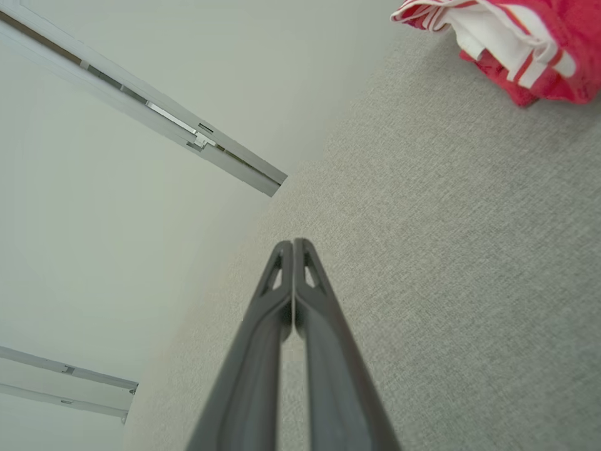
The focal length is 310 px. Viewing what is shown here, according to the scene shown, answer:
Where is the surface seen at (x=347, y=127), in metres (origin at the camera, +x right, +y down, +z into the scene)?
(0.056, -0.117, 0.370)

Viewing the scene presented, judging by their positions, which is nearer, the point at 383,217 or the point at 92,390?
the point at 383,217

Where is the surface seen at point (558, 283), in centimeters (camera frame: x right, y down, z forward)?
(11.5, 2.6, 14.2)

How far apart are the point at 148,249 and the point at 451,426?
2.832 ft

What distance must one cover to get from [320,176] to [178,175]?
0.513m

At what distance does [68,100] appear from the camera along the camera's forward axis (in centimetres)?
61.8

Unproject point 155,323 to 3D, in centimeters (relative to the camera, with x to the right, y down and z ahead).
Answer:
(-49.1, 33.2, 101.6)

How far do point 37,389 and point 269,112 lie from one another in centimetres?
125.6

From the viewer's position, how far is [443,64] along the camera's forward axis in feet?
0.904

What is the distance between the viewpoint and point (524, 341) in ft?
0.469

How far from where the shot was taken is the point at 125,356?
3.524 feet

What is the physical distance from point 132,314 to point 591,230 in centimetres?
111.3

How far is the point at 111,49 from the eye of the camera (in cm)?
58.6

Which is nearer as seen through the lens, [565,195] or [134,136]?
[565,195]

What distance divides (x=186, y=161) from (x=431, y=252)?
668 mm

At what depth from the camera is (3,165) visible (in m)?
0.658

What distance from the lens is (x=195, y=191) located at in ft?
2.558

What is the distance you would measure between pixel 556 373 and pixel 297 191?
301 millimetres

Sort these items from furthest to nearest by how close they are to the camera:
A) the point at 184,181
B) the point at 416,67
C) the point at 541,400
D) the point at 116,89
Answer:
the point at 184,181
the point at 116,89
the point at 416,67
the point at 541,400

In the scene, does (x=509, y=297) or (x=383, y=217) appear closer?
(x=509, y=297)

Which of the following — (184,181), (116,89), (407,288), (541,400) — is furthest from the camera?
(184,181)

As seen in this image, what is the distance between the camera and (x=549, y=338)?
0.446 ft

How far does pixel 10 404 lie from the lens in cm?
94.8
